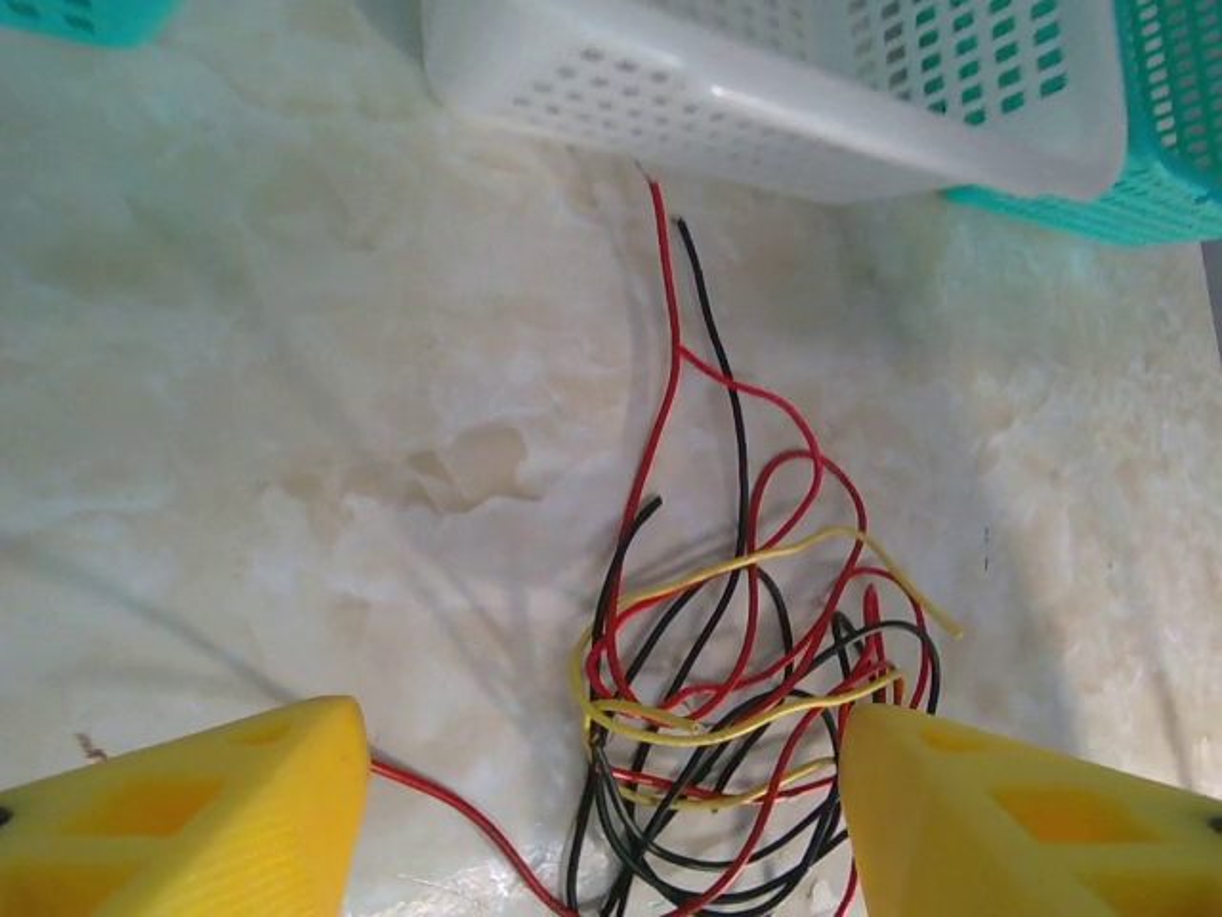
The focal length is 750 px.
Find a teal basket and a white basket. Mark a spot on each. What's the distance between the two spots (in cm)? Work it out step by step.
Teal basket: pixel (1165, 199), depth ≈ 32.2 cm
White basket: pixel (825, 100), depth ≈ 18.5 cm
Gap across the image ≈ 19.1 cm
Depth gap = 32.2 - 18.5 = 13.7 cm
Straight-line distance = √(gap across the image² + depth gap²) = √(19.1² + 13.7²) = 23.5 cm
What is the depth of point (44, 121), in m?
0.191
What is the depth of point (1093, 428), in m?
0.441
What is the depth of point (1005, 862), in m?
0.059
